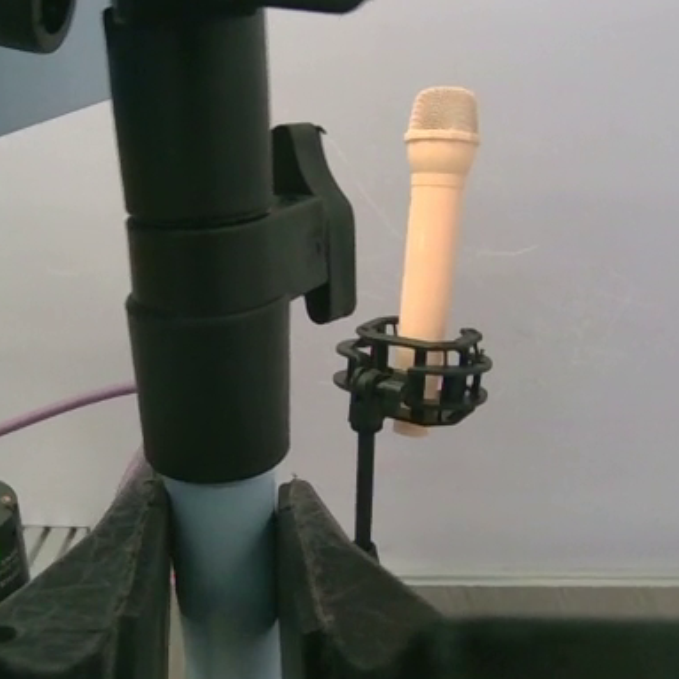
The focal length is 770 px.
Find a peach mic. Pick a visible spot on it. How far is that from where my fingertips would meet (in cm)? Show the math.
Where the fingertips would meet: pixel (228, 492), depth ≈ 14.9 cm
Peach mic: pixel (444, 114), depth ≈ 48.7 cm
Forward = object depth - fingertip depth = 48.7 - 14.9 = 33.8 cm
Right of the fingertips ≈ 13.0 cm
Down from the fingertips ≈ -20.0 cm
Distance = sqrt(forward^2 + right^2 + down^2) = sqrt(33.8^2 + 13.0^2 + (-20.0)^2) = 41.4 cm
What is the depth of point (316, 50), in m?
0.619
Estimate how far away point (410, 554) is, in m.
0.811
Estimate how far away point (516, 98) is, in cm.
62.1
